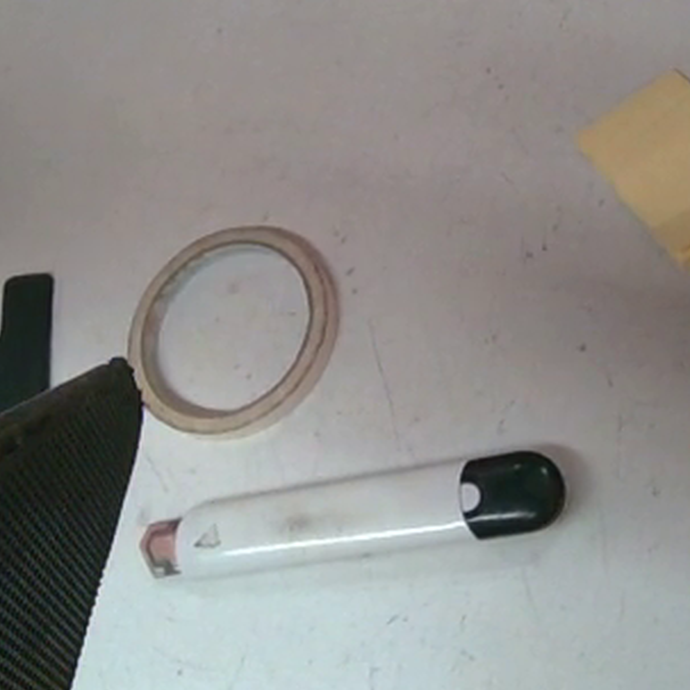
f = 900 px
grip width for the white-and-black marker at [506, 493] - 26 millimetres.
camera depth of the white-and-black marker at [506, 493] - 301 millimetres.
